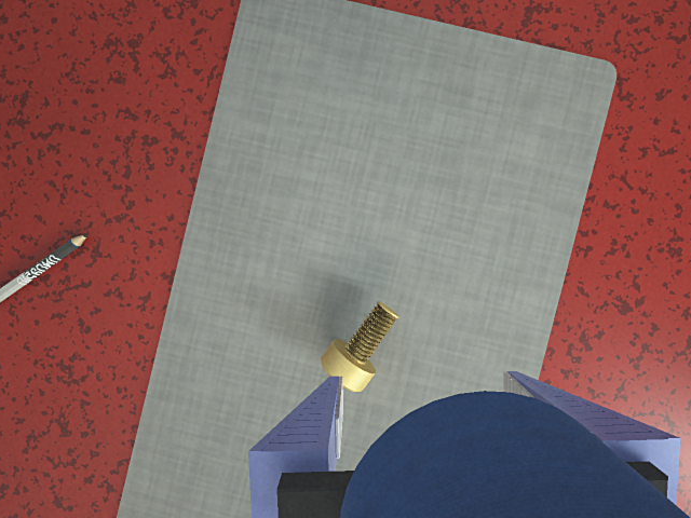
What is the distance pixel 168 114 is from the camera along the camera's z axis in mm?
218

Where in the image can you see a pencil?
(27,276)

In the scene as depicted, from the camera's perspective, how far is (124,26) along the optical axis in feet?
0.719

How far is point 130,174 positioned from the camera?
0.220 metres

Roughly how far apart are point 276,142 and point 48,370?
0.683ft

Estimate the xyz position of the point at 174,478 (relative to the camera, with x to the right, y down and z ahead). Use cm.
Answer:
(-10.8, 14.0, 21.8)

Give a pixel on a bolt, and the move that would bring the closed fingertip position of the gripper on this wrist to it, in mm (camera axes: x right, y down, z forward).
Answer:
[358,350], offset (-23, -1, 56)

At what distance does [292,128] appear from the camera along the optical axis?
8.27 inches

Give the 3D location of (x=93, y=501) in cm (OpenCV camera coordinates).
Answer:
(-16.2, 15.7, 22.4)

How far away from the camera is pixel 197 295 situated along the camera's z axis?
21.6 cm

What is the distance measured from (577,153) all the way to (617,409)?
160mm

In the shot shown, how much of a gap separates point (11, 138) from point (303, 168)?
190 mm

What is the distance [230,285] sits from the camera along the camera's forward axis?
21.4cm

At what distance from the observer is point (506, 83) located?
200 millimetres

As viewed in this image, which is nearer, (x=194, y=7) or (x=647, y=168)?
(x=647, y=168)

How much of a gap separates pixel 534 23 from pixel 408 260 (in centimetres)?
16.5

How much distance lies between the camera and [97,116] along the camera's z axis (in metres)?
0.221
